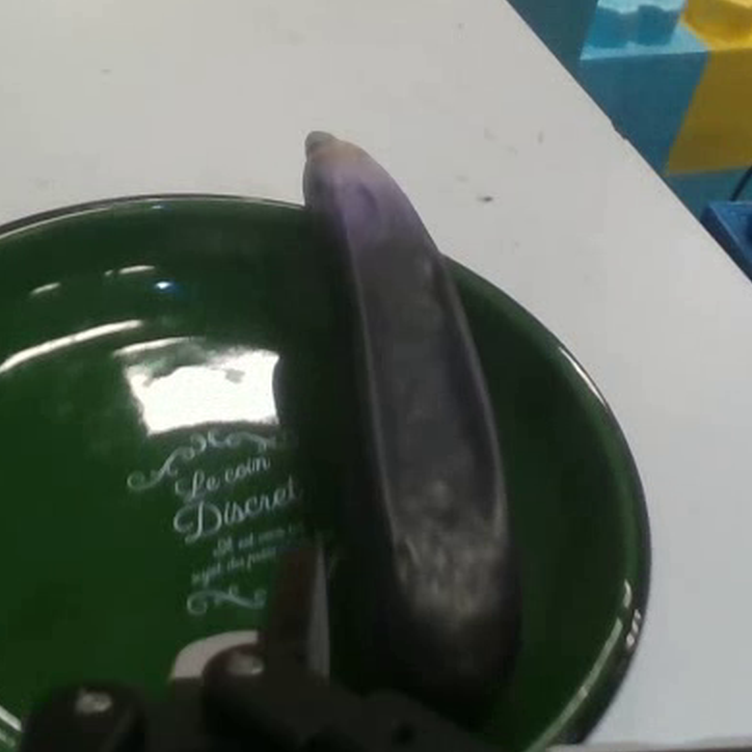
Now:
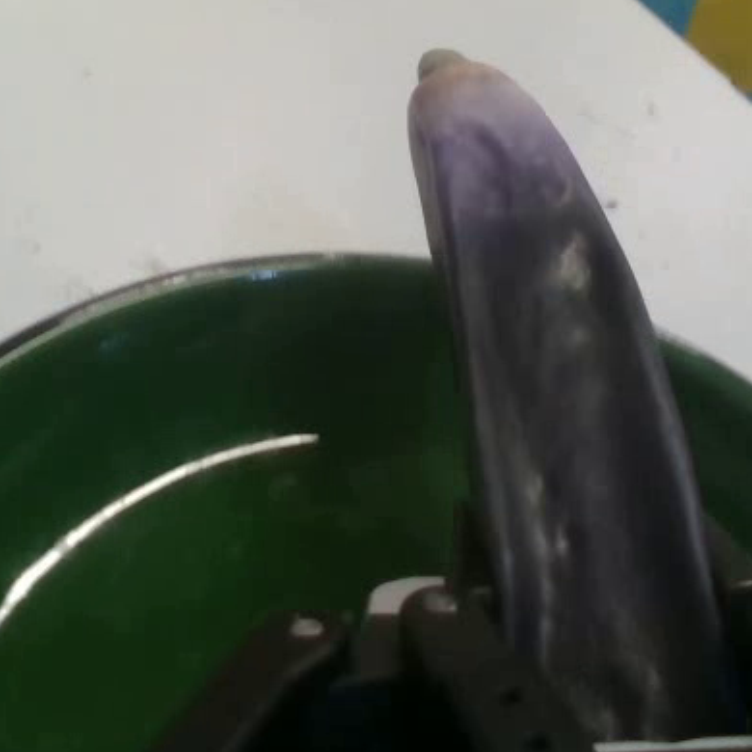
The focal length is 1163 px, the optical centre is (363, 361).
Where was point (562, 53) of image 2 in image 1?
[481, 88]
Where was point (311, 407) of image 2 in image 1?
[217, 301]
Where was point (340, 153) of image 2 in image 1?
[286, 142]
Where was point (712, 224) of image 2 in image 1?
[563, 221]
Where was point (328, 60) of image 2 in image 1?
[294, 76]
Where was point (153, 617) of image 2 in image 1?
[82, 415]
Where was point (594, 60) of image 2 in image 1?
[506, 96]
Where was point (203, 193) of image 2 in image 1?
[176, 160]
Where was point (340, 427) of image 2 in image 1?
[236, 317]
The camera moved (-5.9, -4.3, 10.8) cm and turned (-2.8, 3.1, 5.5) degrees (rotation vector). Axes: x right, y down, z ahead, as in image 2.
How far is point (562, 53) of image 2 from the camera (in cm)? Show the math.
In image 1: (481, 88)
Lens distortion: small
With the camera's turn undone = (481, 88) rotated by (2.8, -3.1, -5.5) degrees = (389, 21)
Parallax in x = 389 − 562 = -173 px
Pixels from centre = 389 − 363 = 26 px
Depth = (focal length × move right − pixels from centre × move ahead) ÷ parallax = (1163 × (-5.9) − 26 × 10.8) ÷ (-173) = (-6861.7 − 280.8) ÷ (-173) = -7142.5 ÷ (-173) = 41.3 cm
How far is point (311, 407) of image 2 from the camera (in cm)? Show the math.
In image 1: (217, 301)
Lens distortion: small
With the camera's turn undone = (217, 301) rotated by (2.8, -3.1, -5.5) degrees = (144, 261)
Parallax in x = 144 − 311 = -167 px
Pixels from centre = 144 − 363 = -219 px
Depth = (focal length × move right − pixels from centre × move ahead) ÷ parallax = (1163 × (-5.9) − (-219) × 10.8) ÷ (-167) = (-6861.7 − (-2365.2)) ÷ (-167) = -4496.5 ÷ (-167) = 26.9 cm
